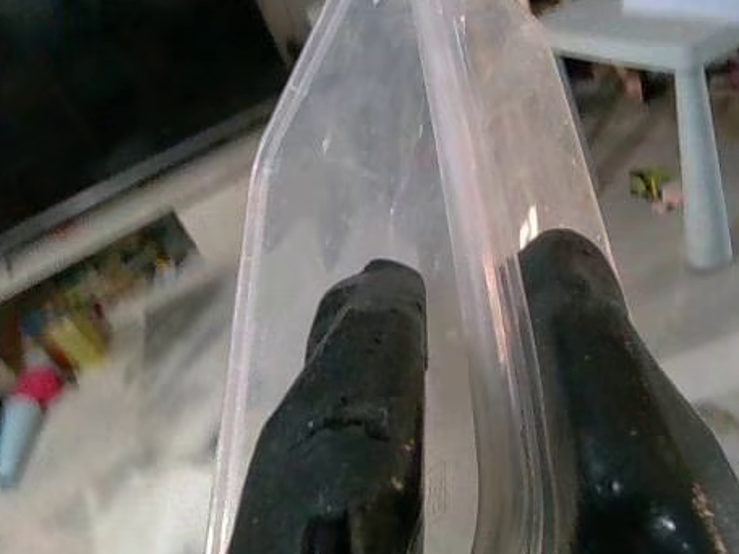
- Please identify which of point (734, 261) and point (451, 175) is nearest the camera.
- Point (451, 175)
- Verify: point (381, 329) has smaller depth from the camera than point (443, 177).
- Yep
- How far is point (363, 310) from me, looking through this camera?
- 0.077 m
- Can you tell if point (439, 120) is more than 0.19 m away from the camera?
- Nope
- Estimate depth: point (485, 213).
- 0.090 m
- Please compute the straight-line distance between point (381, 329) and point (439, 120).
- 0.044 m
